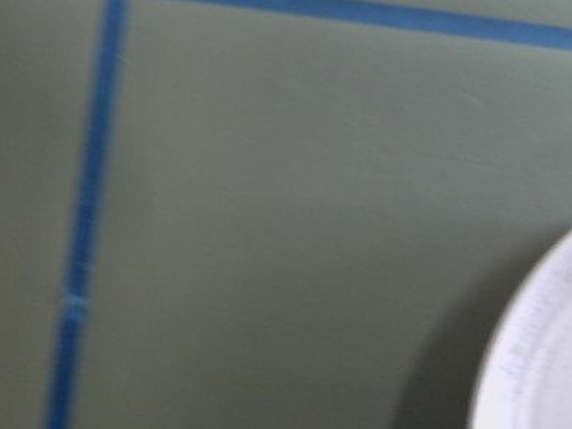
Compute the depth of point (x=90, y=123) in camera coordinates. [cm] Format: JSON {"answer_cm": 27.7}
Point (x=90, y=123) is how far from point (x=263, y=405)? [cm] Format: JSON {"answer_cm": 13.7}
Could you work out the distance between point (x=314, y=351) and point (x=305, y=208)? [cm] Format: JSON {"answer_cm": 6.0}
How far back from the lens is point (x=551, y=59)? [cm] Format: JSON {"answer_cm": 28.9}
For this image, determine the depth of point (x=314, y=351). [cm] Format: JSON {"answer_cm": 28.4}
